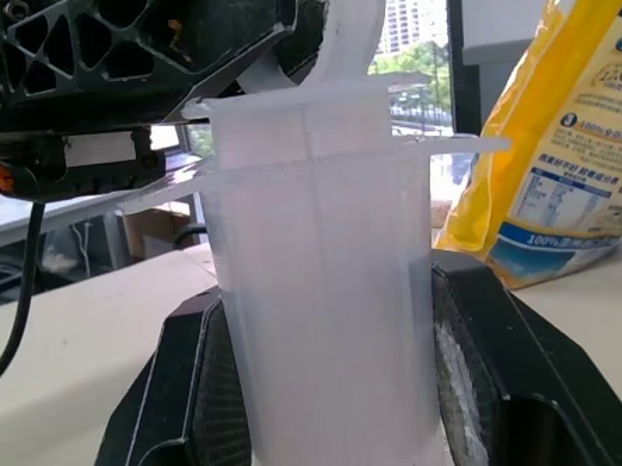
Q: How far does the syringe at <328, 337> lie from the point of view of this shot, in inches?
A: Looks like 3.2 in.
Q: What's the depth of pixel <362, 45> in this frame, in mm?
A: About 77 mm from the camera.
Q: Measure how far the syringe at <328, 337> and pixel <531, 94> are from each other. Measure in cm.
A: Around 32.0 cm.
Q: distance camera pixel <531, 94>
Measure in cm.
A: Pixel <531, 94> sits about 35.3 cm away.
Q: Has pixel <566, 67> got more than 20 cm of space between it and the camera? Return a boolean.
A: True
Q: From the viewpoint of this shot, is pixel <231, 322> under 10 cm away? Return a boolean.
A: True
